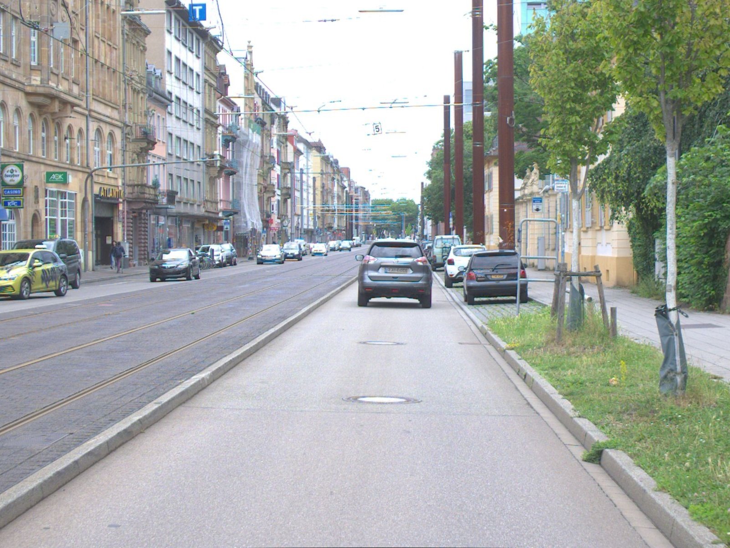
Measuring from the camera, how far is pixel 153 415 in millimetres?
13056

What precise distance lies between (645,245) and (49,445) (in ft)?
123

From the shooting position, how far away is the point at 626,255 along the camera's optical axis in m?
47.9

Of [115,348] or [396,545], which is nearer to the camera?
[396,545]

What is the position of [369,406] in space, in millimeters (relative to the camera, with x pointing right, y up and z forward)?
(45, -1283, 15293)

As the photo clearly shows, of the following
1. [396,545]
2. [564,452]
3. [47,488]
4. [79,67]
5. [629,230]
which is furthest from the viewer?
[79,67]

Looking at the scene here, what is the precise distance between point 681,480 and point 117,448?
13.0 feet

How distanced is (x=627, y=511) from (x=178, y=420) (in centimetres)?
522

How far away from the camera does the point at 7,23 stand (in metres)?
64.4

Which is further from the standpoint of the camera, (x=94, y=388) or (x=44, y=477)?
(x=94, y=388)

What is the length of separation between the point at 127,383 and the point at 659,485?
770cm

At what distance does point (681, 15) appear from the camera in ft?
42.6

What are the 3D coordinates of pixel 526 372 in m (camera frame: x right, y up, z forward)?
(2.06, -1.25, 19.95)

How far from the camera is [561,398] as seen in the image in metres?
15.5

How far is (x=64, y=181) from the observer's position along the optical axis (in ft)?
240

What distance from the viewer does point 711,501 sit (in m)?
8.99

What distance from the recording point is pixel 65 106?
7285 centimetres

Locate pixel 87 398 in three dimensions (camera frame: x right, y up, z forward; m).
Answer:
(-2.60, -1.16, 14.67)

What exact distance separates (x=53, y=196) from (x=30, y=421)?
60976 millimetres

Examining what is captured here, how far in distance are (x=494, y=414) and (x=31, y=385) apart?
473 centimetres

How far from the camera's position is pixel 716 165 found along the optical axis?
32032 mm

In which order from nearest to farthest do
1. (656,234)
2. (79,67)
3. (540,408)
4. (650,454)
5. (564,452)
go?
(650,454) < (564,452) < (540,408) < (656,234) < (79,67)

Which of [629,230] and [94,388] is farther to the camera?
[629,230]
